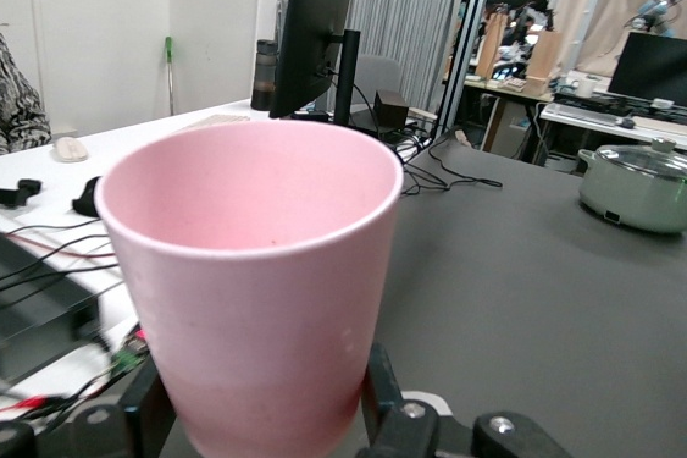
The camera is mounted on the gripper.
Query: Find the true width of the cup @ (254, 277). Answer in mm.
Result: The cup @ (254, 277) measures 57 mm across.
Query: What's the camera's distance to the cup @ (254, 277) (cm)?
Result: The cup @ (254, 277) appears at a camera distance of 8.5 cm.
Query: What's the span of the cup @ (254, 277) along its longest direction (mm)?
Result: Measured end to end, the cup @ (254, 277) is approximately 96 mm.
